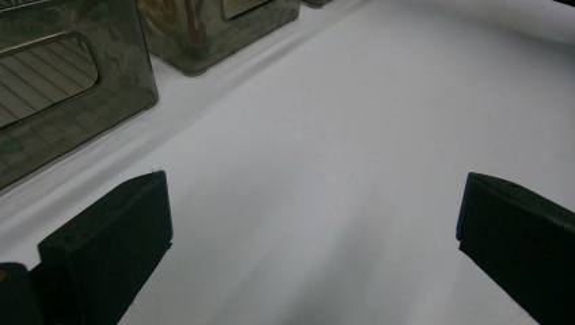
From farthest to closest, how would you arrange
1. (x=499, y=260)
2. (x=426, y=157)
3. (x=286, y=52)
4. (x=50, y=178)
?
(x=286, y=52), (x=426, y=157), (x=50, y=178), (x=499, y=260)

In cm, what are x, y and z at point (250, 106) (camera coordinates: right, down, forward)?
(-2.7, -4.1, 21.4)

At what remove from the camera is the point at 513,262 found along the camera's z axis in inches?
2.87

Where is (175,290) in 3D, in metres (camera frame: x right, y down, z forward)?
(-0.050, 0.058, 0.132)

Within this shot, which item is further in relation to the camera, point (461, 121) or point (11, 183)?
point (461, 121)

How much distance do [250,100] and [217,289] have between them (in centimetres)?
13.3

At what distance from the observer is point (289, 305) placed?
0.436 ft

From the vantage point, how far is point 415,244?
159 millimetres

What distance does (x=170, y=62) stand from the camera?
0.746 ft

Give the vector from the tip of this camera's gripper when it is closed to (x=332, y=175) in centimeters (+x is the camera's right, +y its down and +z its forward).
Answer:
(1.8, 0.0, 6.9)

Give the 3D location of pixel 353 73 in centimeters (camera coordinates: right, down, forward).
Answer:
(5.7, -7.7, 25.5)

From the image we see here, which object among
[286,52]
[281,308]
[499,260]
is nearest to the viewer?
[499,260]

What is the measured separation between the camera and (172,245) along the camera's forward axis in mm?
144

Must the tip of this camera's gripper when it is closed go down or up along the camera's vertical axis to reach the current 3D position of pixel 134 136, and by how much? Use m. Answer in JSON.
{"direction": "up", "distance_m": 0.024}

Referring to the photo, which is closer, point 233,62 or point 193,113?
point 193,113

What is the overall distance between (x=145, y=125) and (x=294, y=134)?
98mm

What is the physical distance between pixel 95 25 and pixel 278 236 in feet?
0.46

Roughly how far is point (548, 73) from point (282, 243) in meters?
0.33

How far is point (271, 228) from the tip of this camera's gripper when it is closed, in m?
0.05

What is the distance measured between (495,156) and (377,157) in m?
0.09

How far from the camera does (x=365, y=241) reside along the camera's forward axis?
157mm

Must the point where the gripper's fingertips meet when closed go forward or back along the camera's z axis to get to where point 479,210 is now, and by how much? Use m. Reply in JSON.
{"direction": "back", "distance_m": 0.032}

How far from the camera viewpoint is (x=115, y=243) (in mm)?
61

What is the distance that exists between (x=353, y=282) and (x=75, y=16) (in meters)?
0.18

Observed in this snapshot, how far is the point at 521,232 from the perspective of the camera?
70 millimetres

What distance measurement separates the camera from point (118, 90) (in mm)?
172

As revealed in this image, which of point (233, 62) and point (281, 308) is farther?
point (233, 62)
